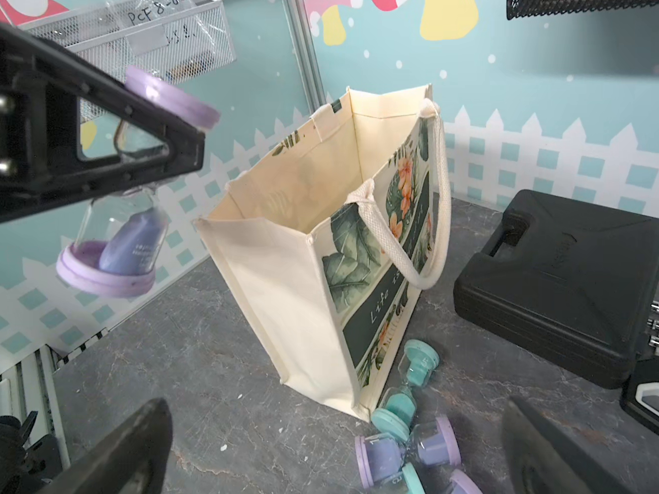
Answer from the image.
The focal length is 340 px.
Tell me whether the purple hourglass is left or right of the cream canvas bag seen at column 279, row 275 in the image.
=> left
Is the purple hourglass a place that the cream canvas bag seen at column 279, row 275 reaches by moving closer to the camera or farther from the camera?
=> closer
